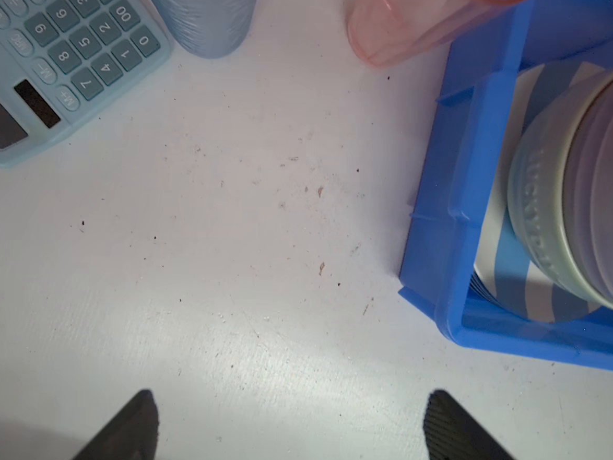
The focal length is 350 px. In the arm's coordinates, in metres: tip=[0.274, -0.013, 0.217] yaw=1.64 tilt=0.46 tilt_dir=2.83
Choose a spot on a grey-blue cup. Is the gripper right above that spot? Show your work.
Grey-blue cup: pixel (211, 2)
Spot straight below the gripper: (244, 267)
Offset right in the image ~ -0.022 m
Offset up in the image ~ 0.150 m
Image right, in the arm's axes = (cos(yaw), sin(yaw)) = (cos(1.64), sin(1.64)) = (-0.069, 0.998)
Image up, in the arm's axes = (-sin(yaw), cos(yaw)) = (-0.998, -0.069)
Move = offset right * image right + offset up * image up = -0.022 * (-0.069, 0.998) + 0.150 * (-0.998, -0.069) = (-0.148, -0.032) m
Goal = tip + move = (0.274, -0.013) + (-0.148, -0.032) = (0.126, -0.045) m
Distance to move = sqrt((-0.148)**2 + (-0.032)**2) = 0.151 m
Lined up (within 0.02 m)? 0.151 >= 0.02, so no
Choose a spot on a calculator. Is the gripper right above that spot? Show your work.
Calculator: pixel (19, 39)
Spot straight below the gripper: (244, 267)
Offset right in the image ~ -0.152 m
Offset up in the image ~ 0.156 m
Image right, in the arm's axes = (cos(yaw), sin(yaw)) = (cos(1.64), sin(1.64)) = (-0.069, 0.998)
Image up, in the arm's axes = (-sin(yaw), cos(yaw)) = (-0.998, -0.069)
Move = offset right * image right + offset up * image up = -0.152 * (-0.069, 0.998) + 0.156 * (-0.998, -0.069) = (-0.145, -0.162) m
Goal = tip + move = (0.274, -0.013) + (-0.145, -0.162) = (0.129, -0.175) m
Distance to move = sqrt((-0.145)**2 + (-0.162)**2) = 0.217 m
Lined up (within 0.02 m)? 0.217 >= 0.02, so no
